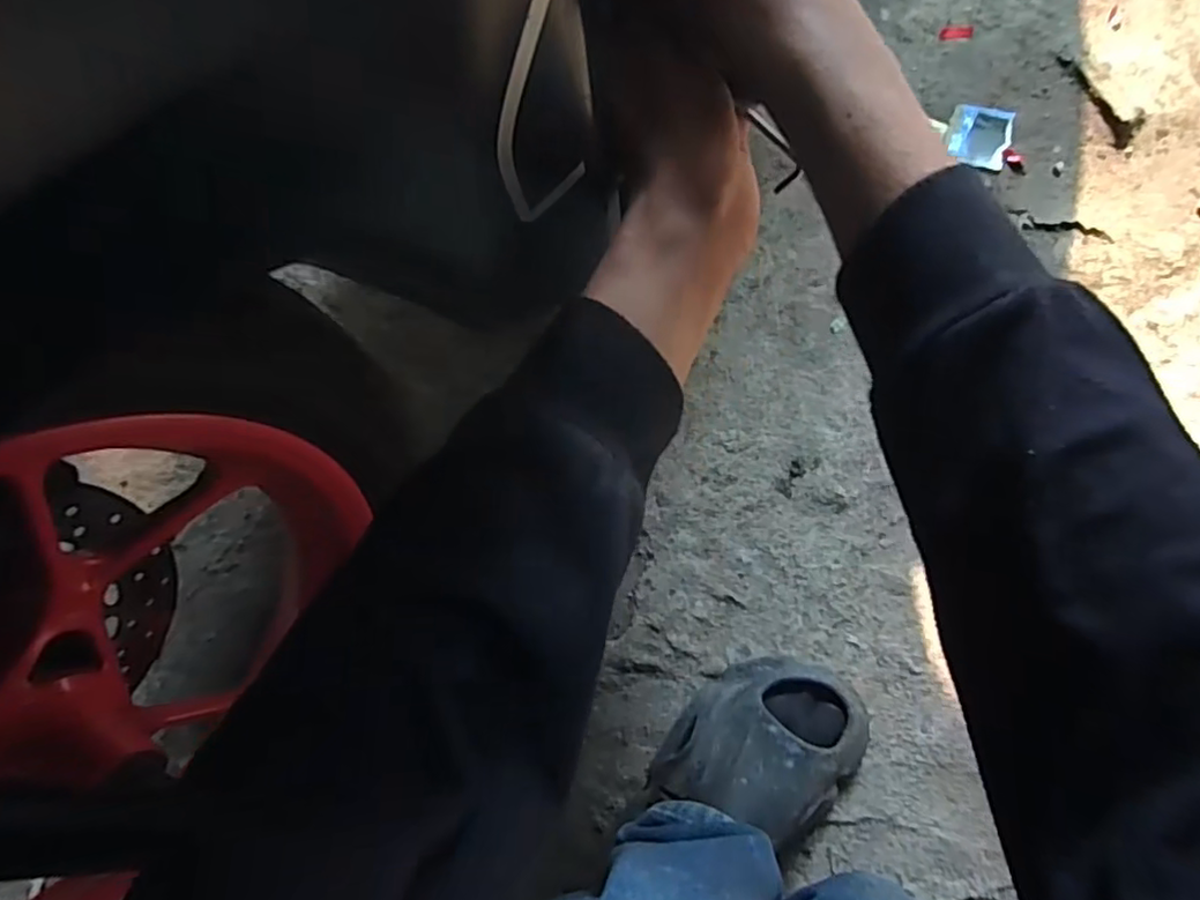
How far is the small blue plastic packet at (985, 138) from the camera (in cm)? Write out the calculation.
Opposite edges: (946, 131), (1012, 144)
Physical span: about 5.3 cm
Span in the image = sqrt((1012 - 946)^2 + (144 - 131)^2) = 67 px
Focal length: about 690 px
Distance from the camera = focal length * physical span / span in the image = 690 * 5.3 / 67 = 54.6 cm
